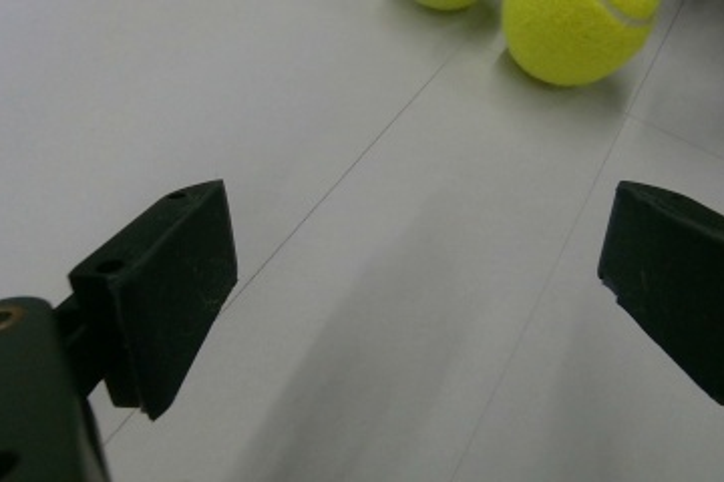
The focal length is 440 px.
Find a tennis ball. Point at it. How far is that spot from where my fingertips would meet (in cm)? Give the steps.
Where the fingertips would meet: pixel (409, 222), depth ≈ 10.8 cm
Tennis ball: pixel (572, 37), depth ≈ 18.2 cm
Forward = object depth − fingertip depth = 18.2 − 10.8 = 7.4 cm
Right of the fingertips ≈ 7.2 cm
Down from the fingertips ≈ -8.1 cm
Straight-line distance = √(forward² + right² + down²) = √(7.4² + 7.2² + (-8.1)²) = 13.1 cm
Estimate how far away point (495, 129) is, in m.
0.205
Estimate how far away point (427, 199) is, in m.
0.181
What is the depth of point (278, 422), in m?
0.133
